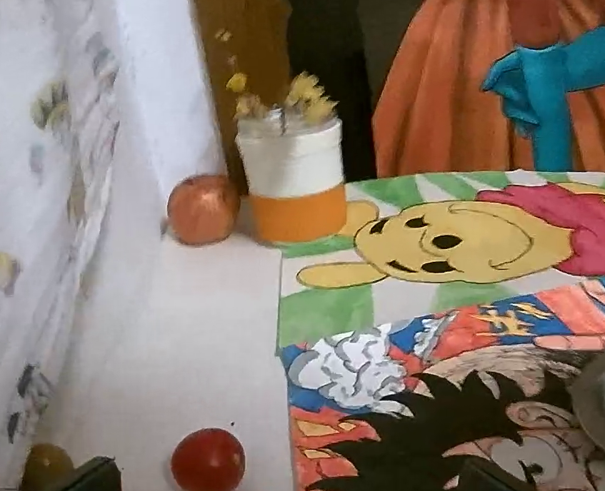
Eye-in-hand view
**Looking at this photo, what's the depth of the spot at pixel <153, 263>?
[A] 0.43 m
[B] 0.28 m**
A

**What is the direct line distance between the spot at pixel <305, 66> and the spot at pixel <306, 226>?
[A] 0.34 m
[B] 0.72 m
[C] 1.55 m
[D] 0.16 m**
A

**depth of the spot at pixel <588, 105>
[A] 1.21 m
[B] 2.16 m
[C] 0.39 m
[D] 0.68 m**
D

**Depth to the spot at pixel <401, 380>, please.
[A] 0.26 m
[B] 0.17 m
[C] 0.10 m
[D] 0.07 m**
A

**how about the spot at pixel <305, 66>, is it farther than 0.4 m from the camera
[A] Yes
[B] No**
A

**Which one is deeper in the image, the spot at pixel <328, 377> or the spot at pixel <306, 226>?
[A] the spot at pixel <328, 377>
[B] the spot at pixel <306, 226>**
B

